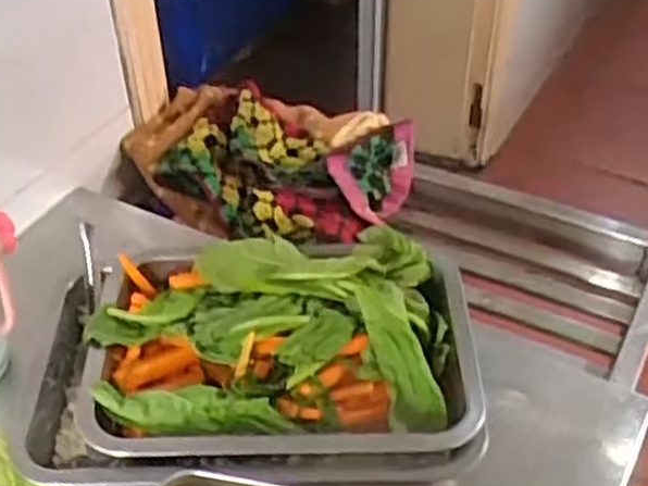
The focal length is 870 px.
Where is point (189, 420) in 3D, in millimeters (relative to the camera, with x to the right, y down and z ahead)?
(-88, 116, 558)

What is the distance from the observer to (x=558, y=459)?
0.581 meters

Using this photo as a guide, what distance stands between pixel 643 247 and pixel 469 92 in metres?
1.481

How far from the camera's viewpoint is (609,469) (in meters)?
0.576

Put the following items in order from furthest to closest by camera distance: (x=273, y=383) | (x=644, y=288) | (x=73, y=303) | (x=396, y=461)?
(x=644, y=288)
(x=73, y=303)
(x=273, y=383)
(x=396, y=461)

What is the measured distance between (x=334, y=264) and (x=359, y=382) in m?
0.085

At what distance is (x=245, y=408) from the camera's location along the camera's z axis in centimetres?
56.0

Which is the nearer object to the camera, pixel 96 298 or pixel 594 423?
pixel 594 423

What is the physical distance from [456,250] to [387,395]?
293 millimetres

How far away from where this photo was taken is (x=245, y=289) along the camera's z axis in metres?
0.607

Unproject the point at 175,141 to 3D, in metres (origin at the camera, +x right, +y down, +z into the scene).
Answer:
(-0.142, -0.096, 0.825)

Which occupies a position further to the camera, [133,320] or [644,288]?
[644,288]

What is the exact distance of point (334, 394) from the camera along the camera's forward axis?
58.1cm

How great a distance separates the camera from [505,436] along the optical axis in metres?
0.589

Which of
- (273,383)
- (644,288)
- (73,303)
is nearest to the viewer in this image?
(273,383)

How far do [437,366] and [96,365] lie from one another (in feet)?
0.807

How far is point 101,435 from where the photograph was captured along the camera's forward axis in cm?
53.3

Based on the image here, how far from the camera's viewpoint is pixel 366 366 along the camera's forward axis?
23.25 inches

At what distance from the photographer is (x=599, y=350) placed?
0.754 metres

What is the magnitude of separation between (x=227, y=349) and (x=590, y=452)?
0.830ft

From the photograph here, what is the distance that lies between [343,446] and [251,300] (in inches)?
4.80

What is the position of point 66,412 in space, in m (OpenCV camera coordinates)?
(-0.183, 0.120, 0.599)

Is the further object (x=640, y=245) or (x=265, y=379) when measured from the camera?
(x=640, y=245)
